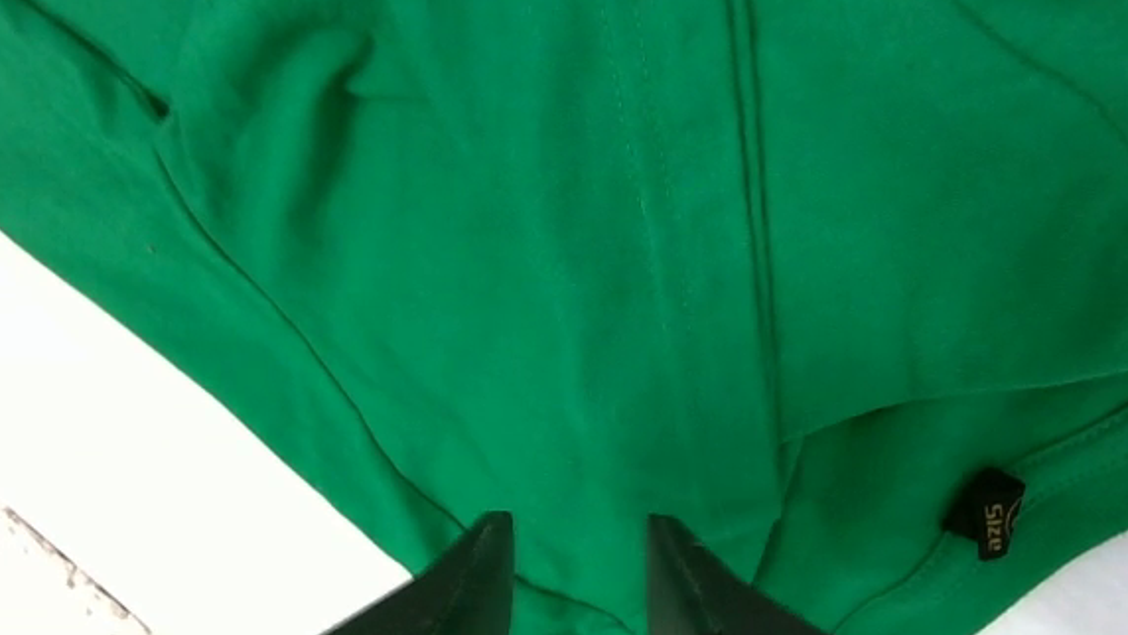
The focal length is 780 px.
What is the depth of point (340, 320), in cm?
21.2
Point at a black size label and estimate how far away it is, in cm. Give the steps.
Pixel: (988, 515)
Edges: (972, 541), (1006, 474)
Apparent span = √((1006 - 972)² + (541 - 474)²) = 75 px
True span ≈ 1.6 cm
Depth = focal length · true span / apparent span = 780 · 1.6 / 75 = 16.6 cm
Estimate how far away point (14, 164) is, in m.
0.23
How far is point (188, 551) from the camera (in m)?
0.30
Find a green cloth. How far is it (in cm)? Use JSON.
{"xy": [643, 210], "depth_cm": 16.7}
